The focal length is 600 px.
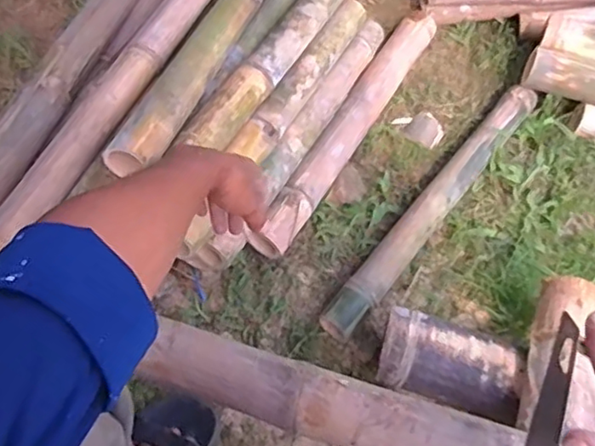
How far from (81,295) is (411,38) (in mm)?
1025

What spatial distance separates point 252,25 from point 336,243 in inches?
15.17

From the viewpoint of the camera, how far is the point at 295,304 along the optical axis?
0.926m

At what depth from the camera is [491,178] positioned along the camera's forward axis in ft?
3.493

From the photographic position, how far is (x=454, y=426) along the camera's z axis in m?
0.626

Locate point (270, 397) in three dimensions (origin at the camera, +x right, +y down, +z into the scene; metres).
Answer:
(-0.028, 0.178, 0.630)

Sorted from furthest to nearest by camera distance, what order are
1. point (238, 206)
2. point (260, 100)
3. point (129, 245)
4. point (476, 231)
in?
1. point (476, 231)
2. point (260, 100)
3. point (238, 206)
4. point (129, 245)

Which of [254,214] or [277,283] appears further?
[277,283]

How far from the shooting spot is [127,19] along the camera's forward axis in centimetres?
106.9

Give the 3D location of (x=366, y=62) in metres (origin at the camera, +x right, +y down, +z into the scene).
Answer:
(0.130, -0.303, 1.122)

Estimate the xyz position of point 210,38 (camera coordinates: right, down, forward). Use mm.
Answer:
(-124, -265, 850)

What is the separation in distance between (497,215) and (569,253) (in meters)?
0.127

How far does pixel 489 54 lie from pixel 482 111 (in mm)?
154

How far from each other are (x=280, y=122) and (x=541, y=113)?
21.49 inches

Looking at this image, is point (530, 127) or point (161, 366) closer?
point (161, 366)

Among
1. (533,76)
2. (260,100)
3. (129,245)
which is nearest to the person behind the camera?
(129,245)

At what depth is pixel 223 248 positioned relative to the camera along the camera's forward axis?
82.7 cm

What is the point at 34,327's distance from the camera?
30.6 centimetres

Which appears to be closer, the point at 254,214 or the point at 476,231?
the point at 254,214

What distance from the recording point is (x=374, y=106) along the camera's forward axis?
1.063 m

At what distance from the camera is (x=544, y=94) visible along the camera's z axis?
3.774 feet

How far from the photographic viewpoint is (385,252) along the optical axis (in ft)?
3.048

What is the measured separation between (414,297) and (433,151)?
307mm
